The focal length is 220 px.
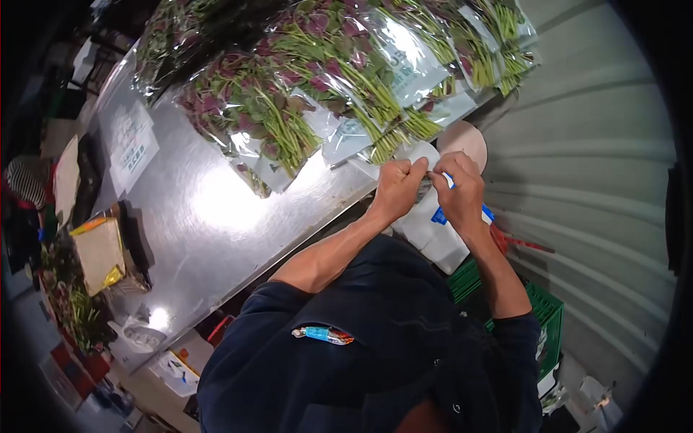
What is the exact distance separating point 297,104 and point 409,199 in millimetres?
341

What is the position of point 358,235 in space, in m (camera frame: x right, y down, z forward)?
(0.025, 0.022, 0.315)

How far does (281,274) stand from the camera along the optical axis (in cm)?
33.3

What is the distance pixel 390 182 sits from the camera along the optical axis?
30.6cm

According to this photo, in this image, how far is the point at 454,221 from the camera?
0.989 ft

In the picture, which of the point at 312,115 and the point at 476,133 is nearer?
the point at 312,115

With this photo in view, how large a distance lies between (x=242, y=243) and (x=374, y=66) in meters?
0.526

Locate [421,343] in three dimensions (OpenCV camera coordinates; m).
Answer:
(0.082, 0.127, 0.194)

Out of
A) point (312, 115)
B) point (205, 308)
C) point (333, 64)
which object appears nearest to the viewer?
point (333, 64)

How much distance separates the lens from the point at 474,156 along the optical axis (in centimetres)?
87.8

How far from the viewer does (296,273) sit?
1.066ft

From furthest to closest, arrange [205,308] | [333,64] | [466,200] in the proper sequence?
[205,308] > [333,64] > [466,200]

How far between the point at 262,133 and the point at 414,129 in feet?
1.147

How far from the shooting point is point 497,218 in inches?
50.41

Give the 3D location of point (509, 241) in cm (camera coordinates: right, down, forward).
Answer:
(109.9, 14.2, 115.8)

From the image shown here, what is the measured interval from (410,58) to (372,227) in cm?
37.7

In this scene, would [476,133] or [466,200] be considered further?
[476,133]

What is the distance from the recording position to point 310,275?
0.321m

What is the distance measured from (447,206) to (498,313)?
210mm

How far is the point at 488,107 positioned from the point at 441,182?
765 mm

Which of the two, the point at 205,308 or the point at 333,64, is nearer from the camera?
the point at 333,64

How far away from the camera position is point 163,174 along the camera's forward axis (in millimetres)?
513

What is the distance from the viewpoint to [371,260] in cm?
39.3
